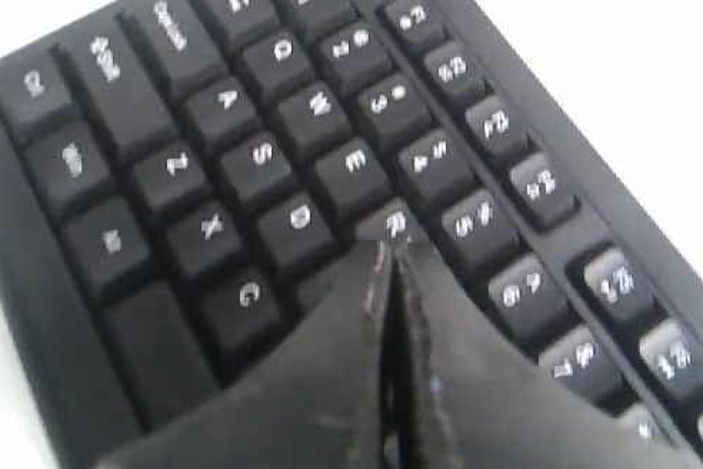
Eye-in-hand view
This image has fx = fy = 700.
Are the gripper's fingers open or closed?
The gripper's fingers look closed, or nearly so.
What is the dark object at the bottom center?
the robot's gripper
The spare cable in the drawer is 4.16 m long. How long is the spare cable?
4.16 m
Please say if the letter keys located at (259,159) is on the left or right of the tool.
Left.
Measured only along the gripper's pointing direction, how far away from the fingertips is the letter keys located at (259,159), in inches?
2.4 in.
I'd like to know the vertical offset, gripper frame, from my fingers' line to the letter keys located at (259,159). (Unit: inches)
Up 0.2 in.
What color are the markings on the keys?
white
